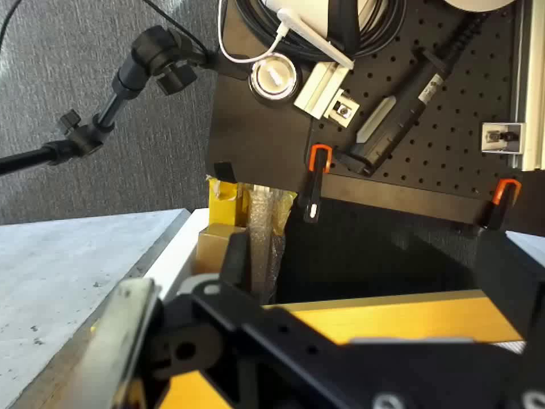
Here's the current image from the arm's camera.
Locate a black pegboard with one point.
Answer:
column 439, row 165
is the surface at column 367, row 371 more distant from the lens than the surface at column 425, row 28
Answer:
Nope
